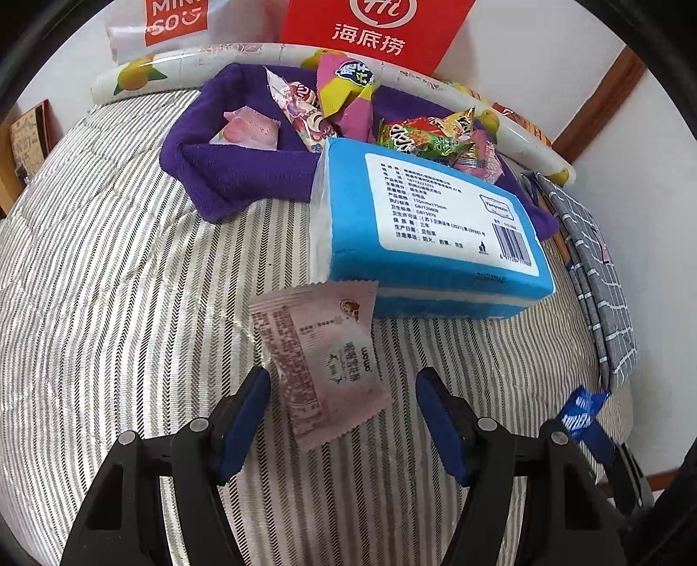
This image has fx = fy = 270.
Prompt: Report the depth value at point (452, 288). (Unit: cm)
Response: Around 12.7 centimetres.

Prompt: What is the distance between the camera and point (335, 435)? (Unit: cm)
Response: Roughly 12.1 centimetres from the viewpoint.

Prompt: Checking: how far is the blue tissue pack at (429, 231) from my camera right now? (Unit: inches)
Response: 4.5 inches or so.

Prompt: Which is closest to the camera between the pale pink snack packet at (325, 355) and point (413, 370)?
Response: The closer one is the pale pink snack packet at (325, 355).

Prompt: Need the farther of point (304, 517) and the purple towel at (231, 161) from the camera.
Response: Probably the purple towel at (231, 161).

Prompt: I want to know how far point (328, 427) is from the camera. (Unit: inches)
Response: Roughly 4.6 inches from the viewpoint.

